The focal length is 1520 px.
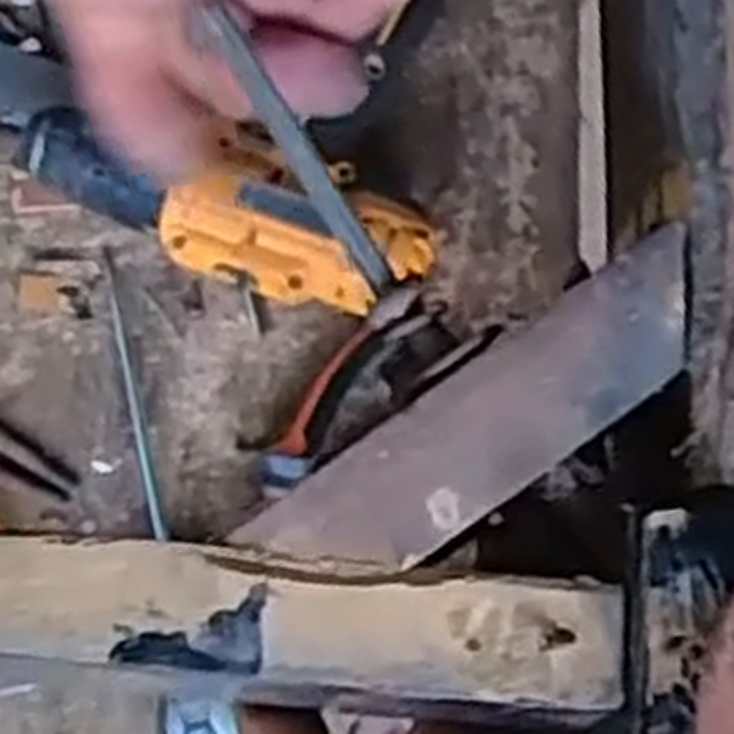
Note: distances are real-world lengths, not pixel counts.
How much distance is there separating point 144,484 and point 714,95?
0.438m

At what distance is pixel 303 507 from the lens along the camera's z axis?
0.253m

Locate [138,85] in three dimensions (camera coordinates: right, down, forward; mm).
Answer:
(-42, -52, 278)

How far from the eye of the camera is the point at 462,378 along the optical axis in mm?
260

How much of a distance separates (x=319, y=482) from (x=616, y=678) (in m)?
0.057

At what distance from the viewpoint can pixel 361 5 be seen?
0.965 ft

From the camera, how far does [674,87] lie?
0.286 m

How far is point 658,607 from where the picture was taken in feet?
0.818

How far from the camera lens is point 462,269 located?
27.63 inches

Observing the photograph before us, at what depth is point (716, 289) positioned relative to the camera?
0.866 ft

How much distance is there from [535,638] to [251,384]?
0.443 m

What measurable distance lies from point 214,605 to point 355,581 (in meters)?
0.024

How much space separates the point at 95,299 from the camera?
687 millimetres

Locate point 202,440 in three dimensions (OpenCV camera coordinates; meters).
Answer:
(-0.074, 0.033, 0.677)

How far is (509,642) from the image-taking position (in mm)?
249

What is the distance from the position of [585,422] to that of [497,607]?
3.5cm

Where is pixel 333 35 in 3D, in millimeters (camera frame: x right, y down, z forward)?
(-7, -65, 298)

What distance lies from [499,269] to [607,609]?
46.0cm
